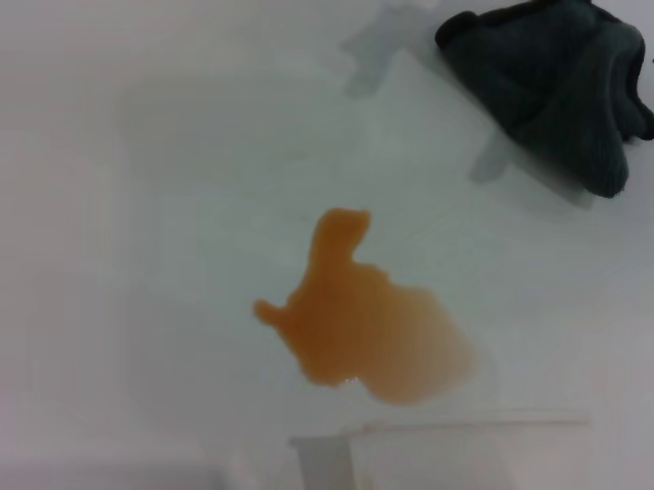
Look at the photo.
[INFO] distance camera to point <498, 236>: 27.2 centimeters.
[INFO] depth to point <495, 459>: 22.4 centimeters.
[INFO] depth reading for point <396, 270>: 25.4 centimeters.
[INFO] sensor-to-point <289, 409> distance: 21.9 centimeters.
